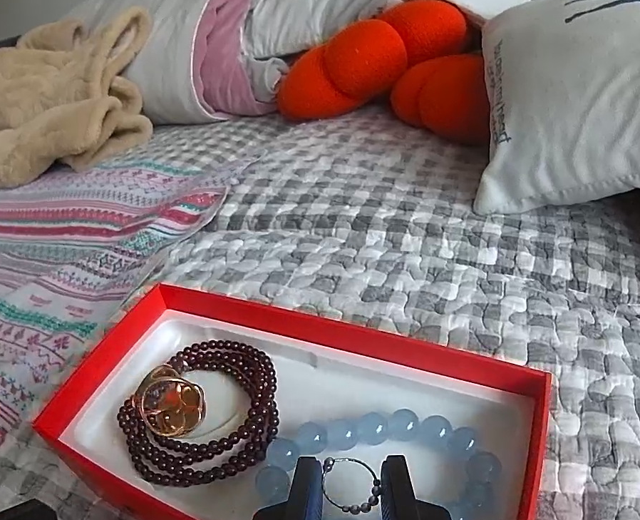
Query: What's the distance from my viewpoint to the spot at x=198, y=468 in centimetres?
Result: 14.1
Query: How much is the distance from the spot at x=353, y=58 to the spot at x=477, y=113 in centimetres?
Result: 20.5
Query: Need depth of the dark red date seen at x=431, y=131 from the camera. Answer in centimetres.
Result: not in frame
